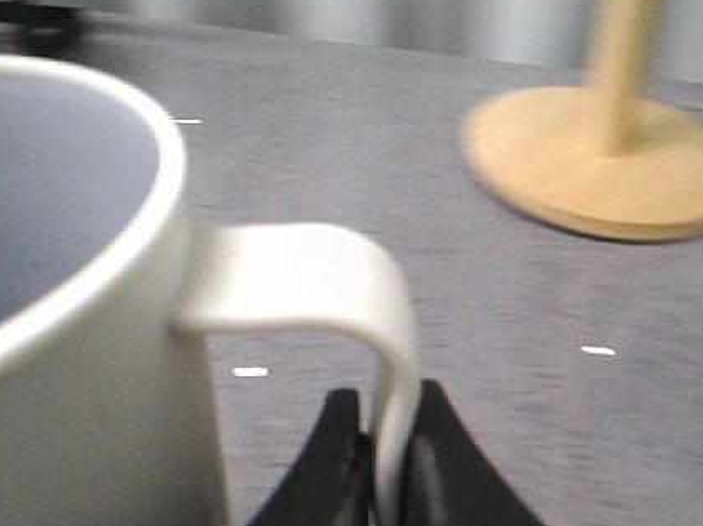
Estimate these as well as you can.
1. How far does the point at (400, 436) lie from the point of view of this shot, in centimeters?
It's 9.6 cm away.
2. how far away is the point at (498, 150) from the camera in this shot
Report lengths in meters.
Close to 0.380 m.
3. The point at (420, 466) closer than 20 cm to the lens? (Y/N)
Y
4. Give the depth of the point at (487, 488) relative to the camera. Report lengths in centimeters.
Somewhere near 8.5 cm.
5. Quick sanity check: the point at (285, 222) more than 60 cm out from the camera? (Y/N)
N
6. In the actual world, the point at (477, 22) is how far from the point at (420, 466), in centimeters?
It comes to 46.6 cm.
